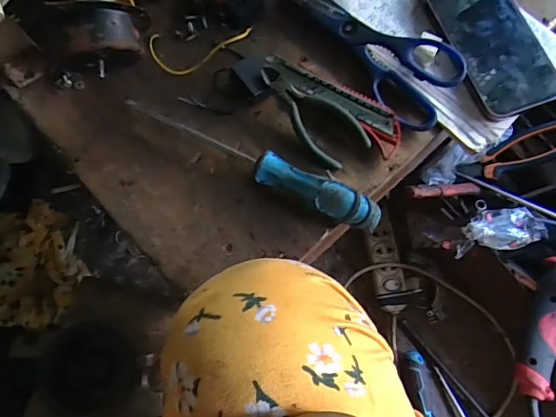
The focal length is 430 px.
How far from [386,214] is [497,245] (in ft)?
0.621

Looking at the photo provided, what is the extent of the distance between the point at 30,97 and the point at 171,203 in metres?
0.179

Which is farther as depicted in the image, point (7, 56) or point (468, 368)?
point (468, 368)

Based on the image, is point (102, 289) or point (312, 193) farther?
point (102, 289)

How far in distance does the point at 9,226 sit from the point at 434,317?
0.662m

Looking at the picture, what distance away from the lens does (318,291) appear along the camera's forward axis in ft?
0.801

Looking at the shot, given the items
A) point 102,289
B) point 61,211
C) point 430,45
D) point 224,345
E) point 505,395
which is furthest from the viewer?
point 61,211

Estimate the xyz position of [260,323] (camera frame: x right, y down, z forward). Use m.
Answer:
(-0.009, 0.057, 0.215)

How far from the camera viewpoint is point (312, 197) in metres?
0.354

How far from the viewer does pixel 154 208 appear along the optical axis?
379 mm

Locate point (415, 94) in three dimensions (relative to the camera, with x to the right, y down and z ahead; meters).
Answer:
(0.126, -0.105, 0.395)

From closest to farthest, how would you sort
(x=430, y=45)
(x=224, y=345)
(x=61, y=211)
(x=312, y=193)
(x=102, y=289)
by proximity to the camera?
(x=224, y=345) < (x=312, y=193) < (x=430, y=45) < (x=102, y=289) < (x=61, y=211)

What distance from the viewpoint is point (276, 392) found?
8.08 inches

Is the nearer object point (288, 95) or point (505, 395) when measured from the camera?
point (288, 95)

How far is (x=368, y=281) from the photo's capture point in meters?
0.684

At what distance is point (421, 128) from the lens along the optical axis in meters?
0.395

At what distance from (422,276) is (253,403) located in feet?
1.744

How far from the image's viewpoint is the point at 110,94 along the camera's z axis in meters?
0.415

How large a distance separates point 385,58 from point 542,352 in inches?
15.09

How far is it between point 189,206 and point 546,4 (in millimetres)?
418

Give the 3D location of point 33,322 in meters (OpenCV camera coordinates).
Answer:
(-0.359, 0.168, 0.631)

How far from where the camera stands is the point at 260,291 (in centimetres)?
22.7

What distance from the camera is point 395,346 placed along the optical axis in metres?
0.650
